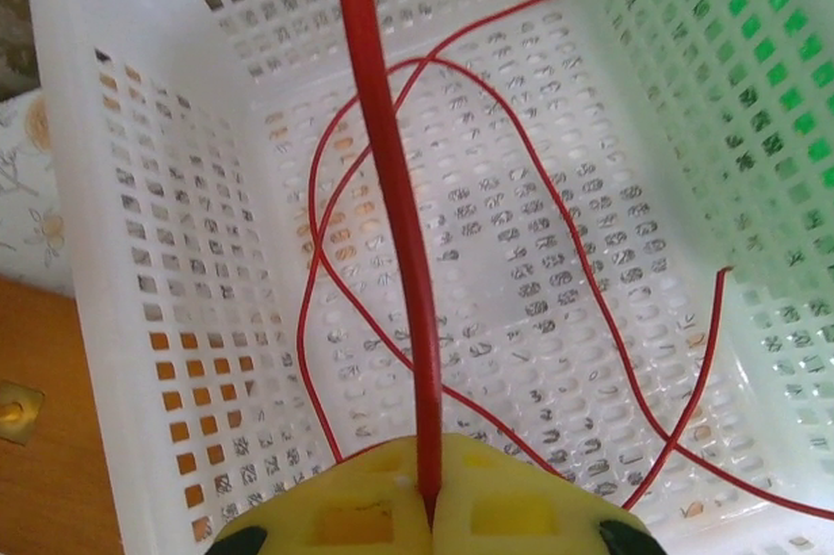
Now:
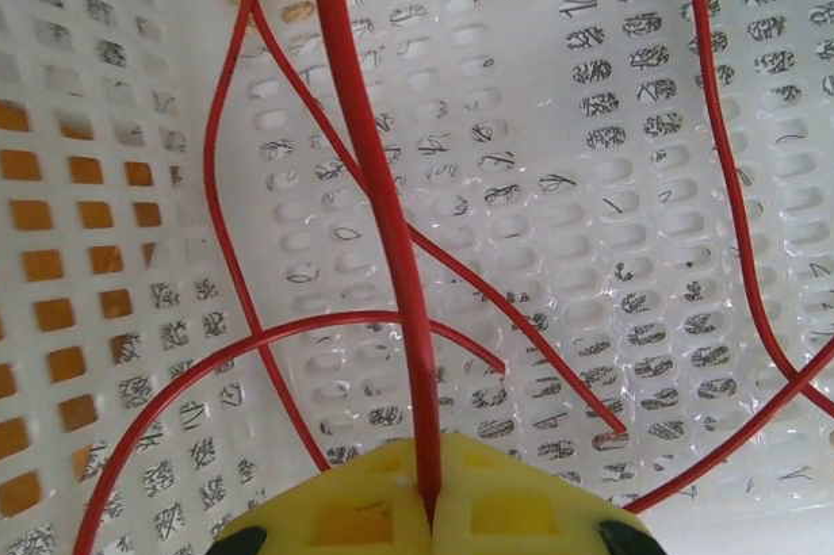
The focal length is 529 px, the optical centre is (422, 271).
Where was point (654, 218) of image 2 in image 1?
[573, 353]
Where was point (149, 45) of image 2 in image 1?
[266, 285]
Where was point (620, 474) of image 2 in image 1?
hidden
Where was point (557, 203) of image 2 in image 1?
[513, 350]
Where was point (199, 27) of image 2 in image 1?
[288, 267]
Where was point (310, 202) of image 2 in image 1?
[361, 365]
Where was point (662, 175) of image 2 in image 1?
[573, 326]
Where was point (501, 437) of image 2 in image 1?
hidden
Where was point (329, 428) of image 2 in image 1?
hidden
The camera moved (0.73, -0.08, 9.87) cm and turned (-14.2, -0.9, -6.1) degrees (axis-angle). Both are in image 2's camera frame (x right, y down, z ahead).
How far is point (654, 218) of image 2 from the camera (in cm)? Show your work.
In image 1: (573, 353)
Lens distortion: small
Without the rotation = (573, 353) rotated by (14.2, 0.9, 6.1) degrees = (578, 237)
Shift in x = 578 - 654 = -76 px
Pixels from centre = 578 - 422 = 156 px
Depth = (focal length * move right - pixels from centre * move ahead) / shift = (529 * 0.73 - 156 * 9.87) / (-76) = (386.17 - 1539.72) / (-76) = -1153.55 / (-76) = 15.2 cm
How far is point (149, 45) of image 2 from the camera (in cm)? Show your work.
In image 1: (266, 285)
Lens distortion: small
Without the rotation = (266, 285) rotated by (14.2, 0.9, 6.1) degrees = (277, 136)
Shift in x = 277 - 149 = 128 px
Pixels from centre = 277 - 422 = -145 px
Depth = (focal length * move right - pixels from centre * move ahead) / shift = (529 * 0.73 - (-145) * 9.87) / 128 = (386.17 - (-1431.15)) / 128 = 1817.32 / 128 = 14.2 cm
